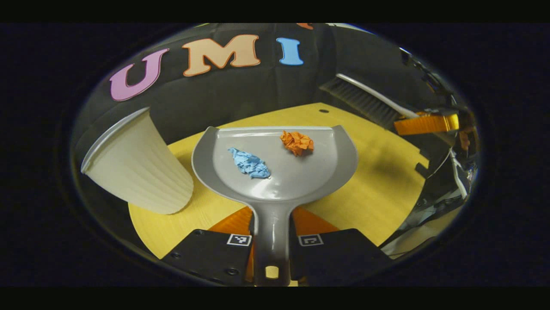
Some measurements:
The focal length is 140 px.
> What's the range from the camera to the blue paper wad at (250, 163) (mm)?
around 155 millimeters
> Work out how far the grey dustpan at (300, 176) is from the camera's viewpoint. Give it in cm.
around 15 centimeters
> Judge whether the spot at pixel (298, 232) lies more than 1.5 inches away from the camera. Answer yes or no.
yes
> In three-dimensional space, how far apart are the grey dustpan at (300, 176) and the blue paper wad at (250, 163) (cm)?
around 6 centimeters
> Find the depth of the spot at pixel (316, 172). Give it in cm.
around 15 centimeters
